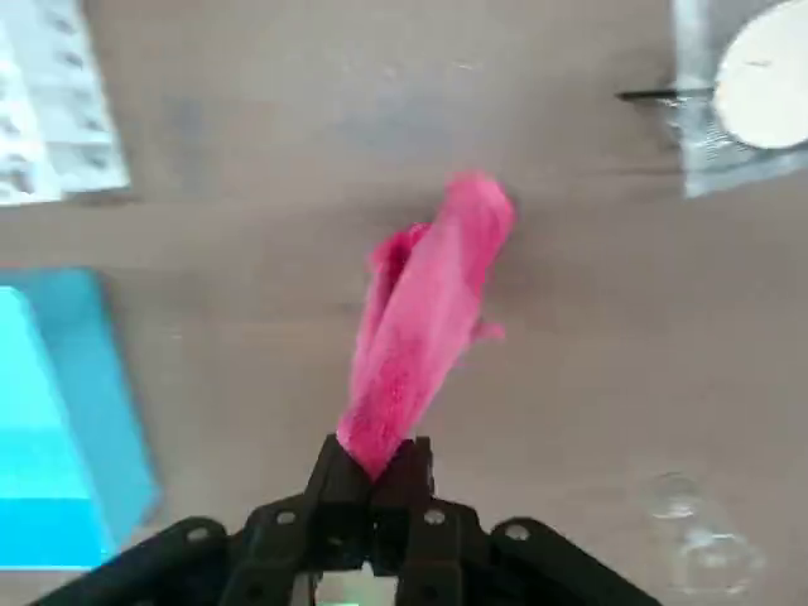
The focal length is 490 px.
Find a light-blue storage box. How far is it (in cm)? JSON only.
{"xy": [68, 419], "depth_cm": 46.5}
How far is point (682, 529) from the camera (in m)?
0.569
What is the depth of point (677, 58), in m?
0.407
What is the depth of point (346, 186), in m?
0.466
